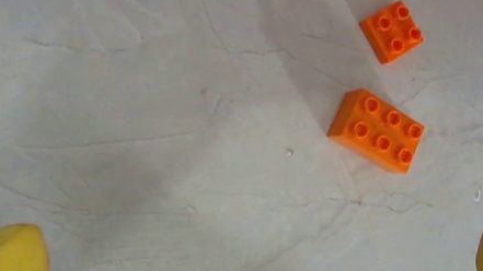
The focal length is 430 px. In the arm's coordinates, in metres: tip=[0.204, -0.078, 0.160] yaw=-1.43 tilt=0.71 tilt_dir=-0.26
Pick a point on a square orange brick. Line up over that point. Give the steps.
Square orange brick: pixel (392, 30)
Going straight down, the gripper lands at: (173, 199)
Gap right in the image ≈ 0.133 m
Gap up in the image ≈ 0.101 m
Image right, in the arm's axes = (cos(yaw), sin(yaw)) = (cos(-1.43), sin(-1.43)) = (0.140, -0.990)
Image up, in the arm's axes = (-sin(yaw), cos(yaw)) = (0.990, 0.140)
Move = gap right × image right + gap up × image up = 0.133 × (0.140, -0.990) + 0.101 × (0.990, 0.140) = (0.119, -0.118) m
Goal = tip + move = (0.204, -0.078) + (0.119, -0.118) = (0.323, -0.196) m
Distance to move = √(0.119² + (-0.118)²) = 0.168 m
Already lined up (within 0.02 m)? 0.168 ≥ 0.02, so no
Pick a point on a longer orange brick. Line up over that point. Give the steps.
Longer orange brick: pixel (378, 131)
Going straight down, the gripper lands at: (173, 199)
Gap right in the image ≈ 0.113 m
Gap up in the image ≈ 0.036 m
Image right, in the arm's axes = (cos(yaw), sin(yaw)) = (cos(-1.43), sin(-1.43)) = (0.140, -0.990)
Image up, in the arm's axes = (-sin(yaw), cos(yaw)) = (0.990, 0.140)
Move = gap right × image right + gap up × image up = 0.113 × (0.140, -0.990) + 0.036 × (0.990, 0.140) = (0.051, -0.107) m
Goal = tip + move = (0.204, -0.078) + (0.051, -0.107) = (0.255, -0.185) m
Distance to move = √(0.051² + (-0.107)²) = 0.119 m
Already lined up (within 0.02 m)? 0.119 ≥ 0.02, so no
